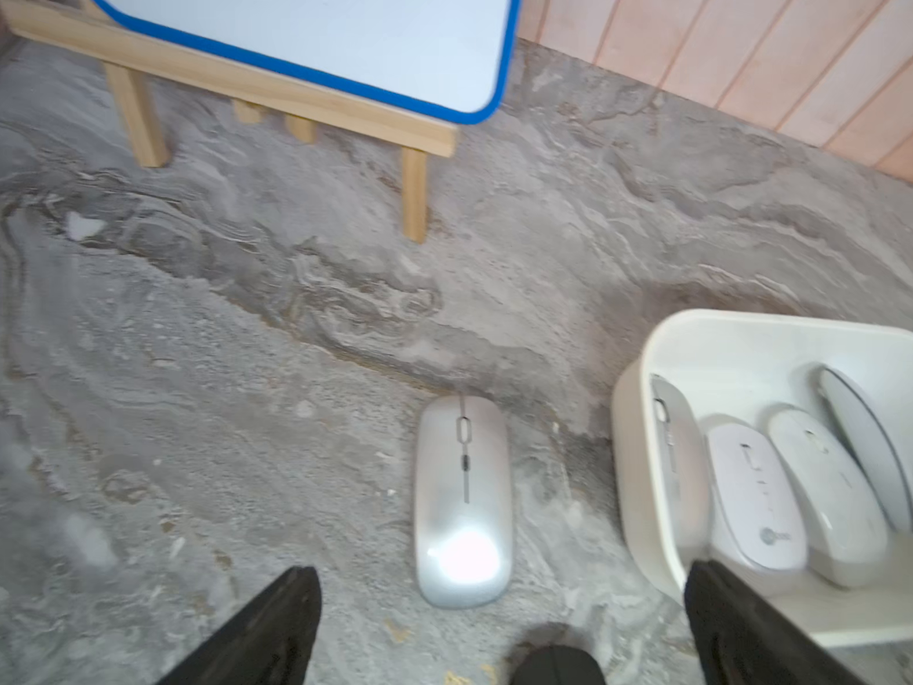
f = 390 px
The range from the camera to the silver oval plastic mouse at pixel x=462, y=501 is 21 centimeters.
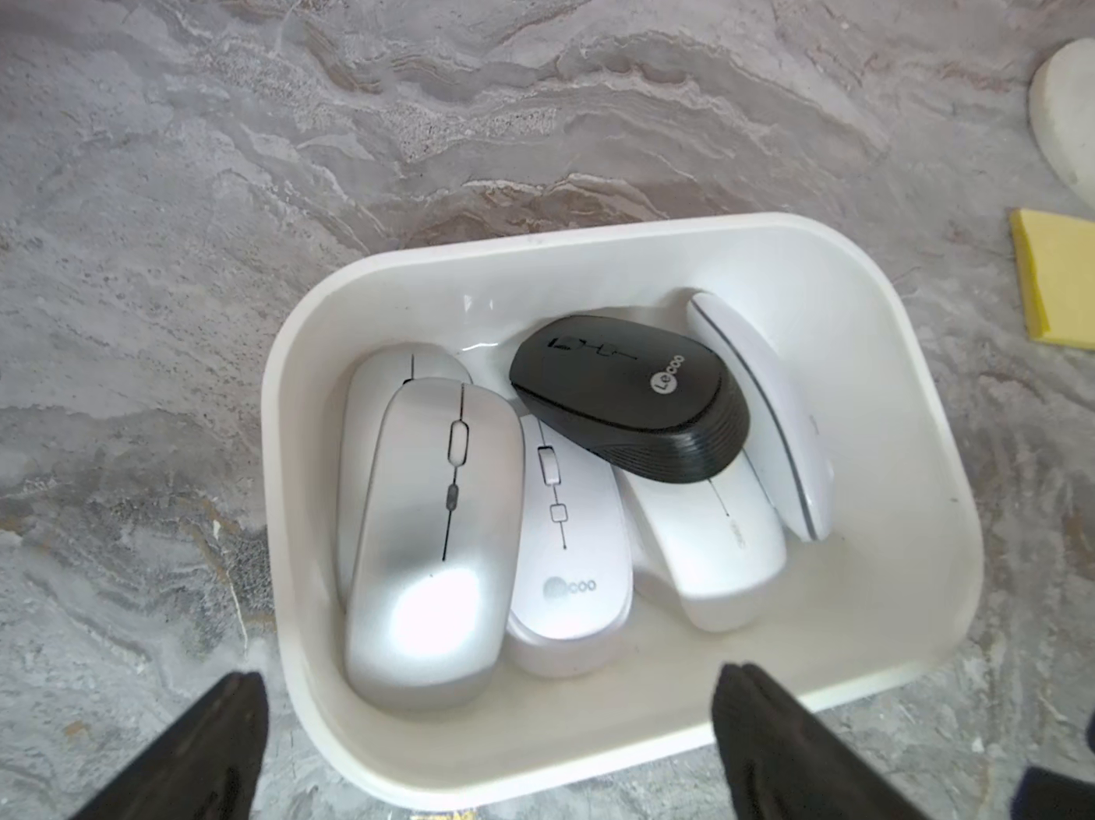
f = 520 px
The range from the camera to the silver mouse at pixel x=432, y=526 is 19 centimeters.
